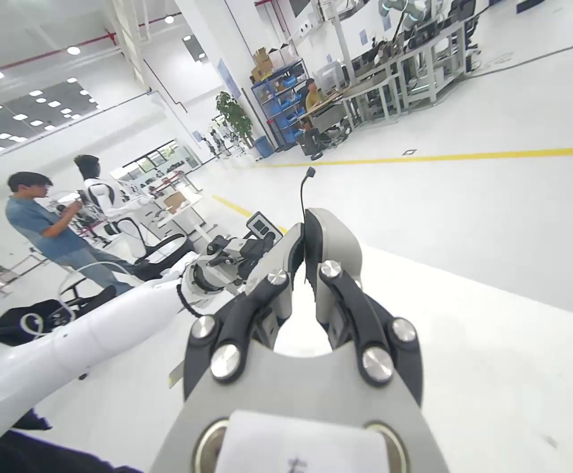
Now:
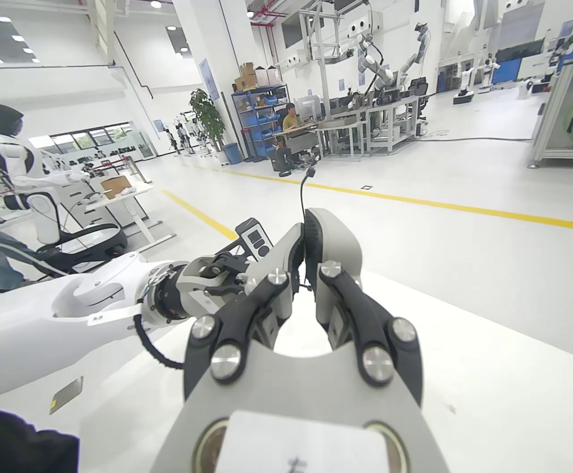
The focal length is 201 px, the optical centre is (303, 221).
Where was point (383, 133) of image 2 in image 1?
[423, 81]
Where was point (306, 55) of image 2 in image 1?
[318, 18]
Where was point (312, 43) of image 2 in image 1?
[321, 2]
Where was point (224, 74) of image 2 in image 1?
[240, 69]
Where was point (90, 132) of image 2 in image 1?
[148, 156]
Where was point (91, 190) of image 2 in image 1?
[158, 208]
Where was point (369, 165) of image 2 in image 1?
[410, 125]
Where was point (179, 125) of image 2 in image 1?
[213, 131]
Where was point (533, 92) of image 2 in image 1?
out of view
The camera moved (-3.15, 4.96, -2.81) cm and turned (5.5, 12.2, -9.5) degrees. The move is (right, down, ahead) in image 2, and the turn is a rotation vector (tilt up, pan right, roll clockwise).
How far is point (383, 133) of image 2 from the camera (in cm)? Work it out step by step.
Same point in image 1: (423, 81)
Lens distortion: small
Without the rotation = (423, 81) rotated by (-5.5, -12.2, 9.5) degrees = (383, 135)
Disparity in y = 135 - 133 = 2 px, too small to triangulate
Depth ≈ 370.7 cm
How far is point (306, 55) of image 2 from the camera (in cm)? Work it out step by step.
Same point in image 1: (318, 18)
Lens distortion: small
Without the rotation = (318, 18) rotated by (-5.5, -12.2, 9.5) degrees = (305, 56)
Disparity in x = 305 - 306 = -1 px, too small to triangulate
Depth ≈ 367.5 cm
